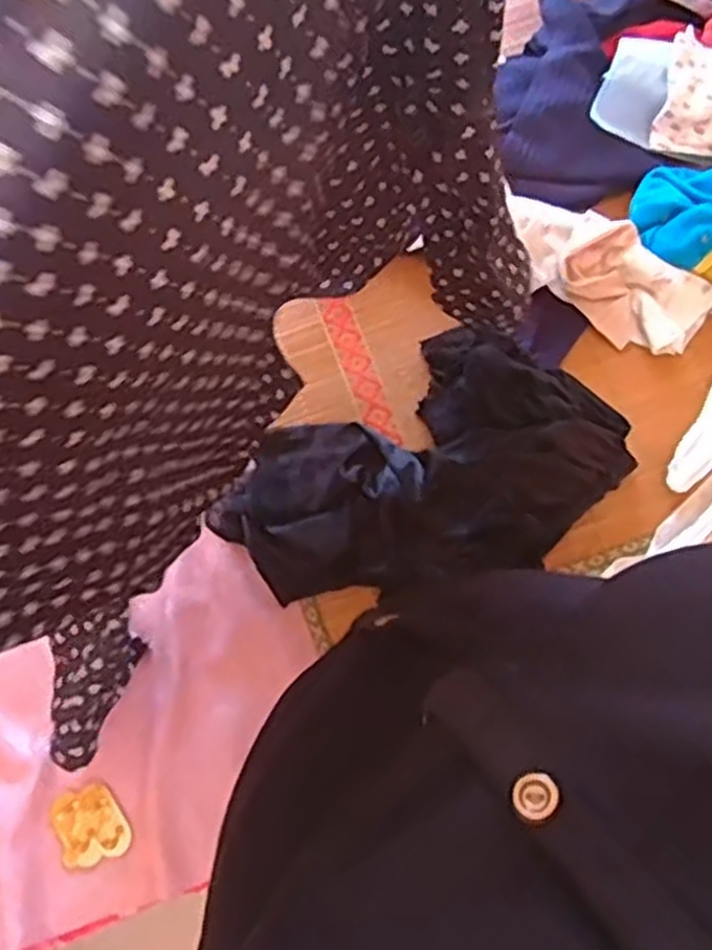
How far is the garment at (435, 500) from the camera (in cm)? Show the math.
Endpoints: (277, 601), (611, 406)
Physical size ≈ 35.8 cm
Size in pixels = sqrt((611 - 277)^2 + (601 - 406)^2) = 387 px
Focal length ≈ 840 px
Depth = focal length * physical size / size in pixels = 840 * 35.8 / 387 = 77.7 cm
